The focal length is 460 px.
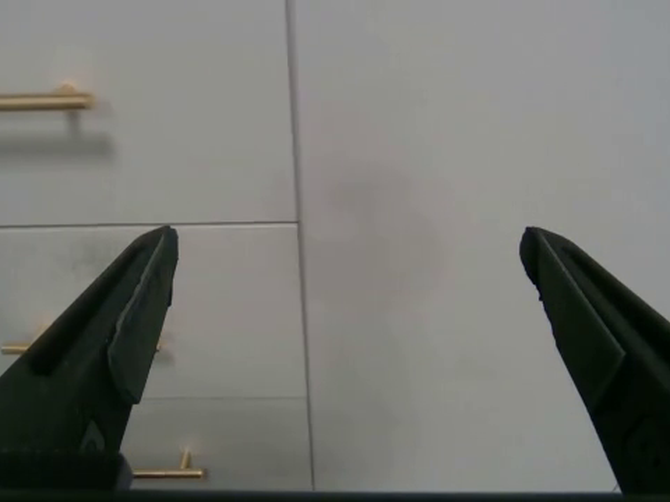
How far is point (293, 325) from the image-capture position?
0.445 meters

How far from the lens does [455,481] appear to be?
0.666 metres

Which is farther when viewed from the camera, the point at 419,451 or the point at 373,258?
the point at 419,451

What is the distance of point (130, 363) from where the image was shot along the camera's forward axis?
0.092 m

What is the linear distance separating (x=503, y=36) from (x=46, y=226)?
0.368 metres

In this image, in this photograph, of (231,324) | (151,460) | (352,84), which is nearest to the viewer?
(352,84)

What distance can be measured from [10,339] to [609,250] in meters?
0.578

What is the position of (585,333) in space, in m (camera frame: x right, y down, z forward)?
(0.053, 0.017, 0.098)

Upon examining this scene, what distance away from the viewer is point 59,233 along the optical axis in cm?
36.5

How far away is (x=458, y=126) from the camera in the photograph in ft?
1.084

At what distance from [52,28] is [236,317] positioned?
270 mm

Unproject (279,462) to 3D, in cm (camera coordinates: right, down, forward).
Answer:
(-7.4, 28.2, 60.7)

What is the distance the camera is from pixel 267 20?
0.276m

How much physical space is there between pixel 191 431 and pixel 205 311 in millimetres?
216

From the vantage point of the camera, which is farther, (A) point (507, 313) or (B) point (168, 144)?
(A) point (507, 313)

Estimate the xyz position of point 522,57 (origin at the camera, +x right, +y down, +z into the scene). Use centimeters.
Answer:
(12.3, -12.8, 30.4)

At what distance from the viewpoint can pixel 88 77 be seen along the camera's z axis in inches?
11.42

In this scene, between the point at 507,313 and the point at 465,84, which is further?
the point at 507,313

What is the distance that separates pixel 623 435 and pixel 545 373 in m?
0.489

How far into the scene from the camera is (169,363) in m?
0.475

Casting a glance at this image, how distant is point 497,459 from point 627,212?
0.397 m

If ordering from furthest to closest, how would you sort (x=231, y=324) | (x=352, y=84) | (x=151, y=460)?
(x=151, y=460)
(x=231, y=324)
(x=352, y=84)

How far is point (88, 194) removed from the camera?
1.131 feet
